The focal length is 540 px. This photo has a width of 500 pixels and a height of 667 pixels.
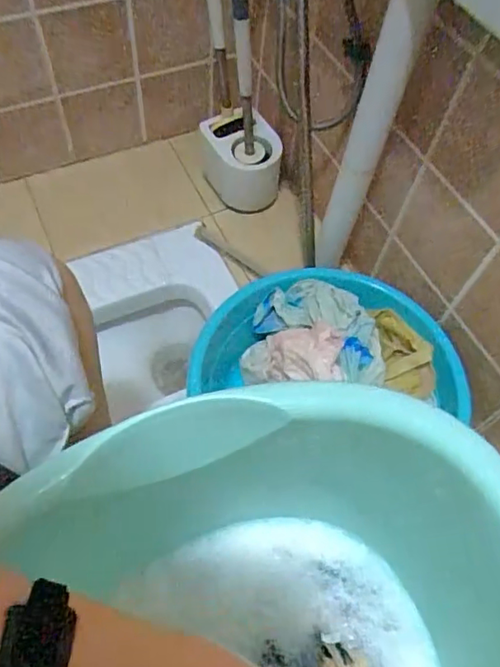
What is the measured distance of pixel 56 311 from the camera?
420 mm

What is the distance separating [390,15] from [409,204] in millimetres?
284

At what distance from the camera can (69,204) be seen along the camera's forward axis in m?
1.18

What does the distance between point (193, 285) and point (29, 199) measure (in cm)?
44.5

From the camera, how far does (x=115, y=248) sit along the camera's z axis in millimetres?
980

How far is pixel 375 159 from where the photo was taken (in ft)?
2.48

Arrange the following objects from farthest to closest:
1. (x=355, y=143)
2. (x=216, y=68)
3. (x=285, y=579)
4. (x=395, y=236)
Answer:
(x=216, y=68) → (x=395, y=236) → (x=355, y=143) → (x=285, y=579)

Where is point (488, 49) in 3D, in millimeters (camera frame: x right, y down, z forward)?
(255, -304, 567)

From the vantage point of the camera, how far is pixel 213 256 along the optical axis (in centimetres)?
102.4

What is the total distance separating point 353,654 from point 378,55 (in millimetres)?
656

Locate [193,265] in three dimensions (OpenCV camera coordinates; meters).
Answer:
(-0.109, -0.131, 1.030)

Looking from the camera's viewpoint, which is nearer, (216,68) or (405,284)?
(405,284)

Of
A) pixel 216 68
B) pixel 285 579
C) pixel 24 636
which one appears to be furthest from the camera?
pixel 216 68

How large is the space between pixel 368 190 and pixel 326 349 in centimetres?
26.9

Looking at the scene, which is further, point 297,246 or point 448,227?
point 297,246

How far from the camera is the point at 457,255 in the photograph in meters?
0.76

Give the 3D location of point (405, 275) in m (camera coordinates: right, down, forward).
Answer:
(0.256, -0.095, 0.884)

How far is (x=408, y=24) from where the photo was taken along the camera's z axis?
0.58 meters

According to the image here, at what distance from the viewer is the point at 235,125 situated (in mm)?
998

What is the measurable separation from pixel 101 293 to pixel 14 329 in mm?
558

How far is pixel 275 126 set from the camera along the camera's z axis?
0.99 metres

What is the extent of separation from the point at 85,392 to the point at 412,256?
1.940 feet
